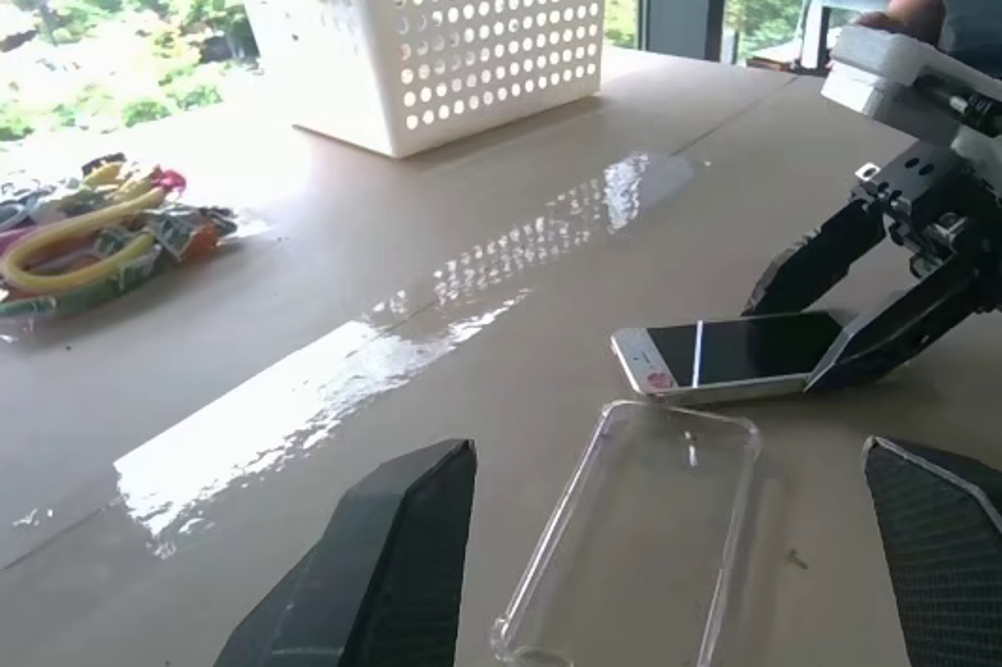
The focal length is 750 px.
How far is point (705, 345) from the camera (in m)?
0.31
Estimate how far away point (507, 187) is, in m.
0.47
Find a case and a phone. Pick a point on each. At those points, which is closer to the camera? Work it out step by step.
Case: pixel (609, 626), depth ≈ 21.3 cm
Phone: pixel (697, 362), depth ≈ 29.8 cm
Compare the depths: 21.3 < 29.8
Closer: case
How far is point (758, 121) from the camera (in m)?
0.56
